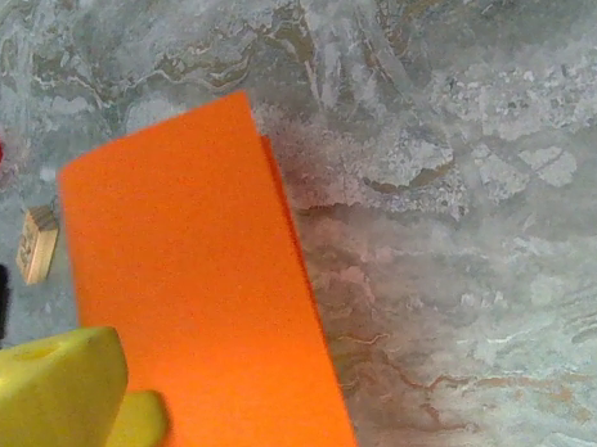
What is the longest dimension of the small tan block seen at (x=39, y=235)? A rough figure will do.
7 centimeters
